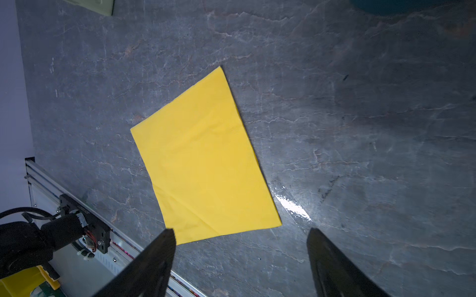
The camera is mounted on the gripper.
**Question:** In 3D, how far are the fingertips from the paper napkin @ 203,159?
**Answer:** 15.8 cm.

